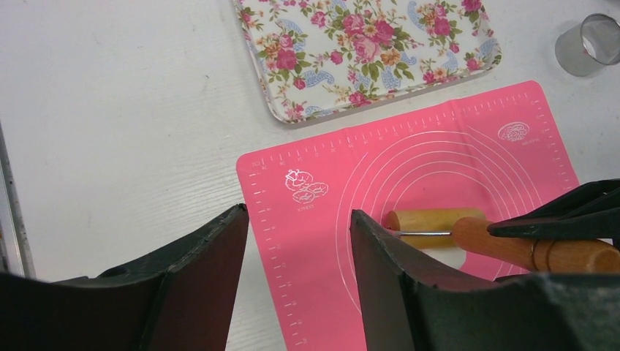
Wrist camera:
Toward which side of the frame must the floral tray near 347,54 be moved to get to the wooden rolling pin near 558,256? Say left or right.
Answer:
right
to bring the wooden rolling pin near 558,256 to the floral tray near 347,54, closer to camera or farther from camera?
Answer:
farther
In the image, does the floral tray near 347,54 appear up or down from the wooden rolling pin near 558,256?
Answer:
up
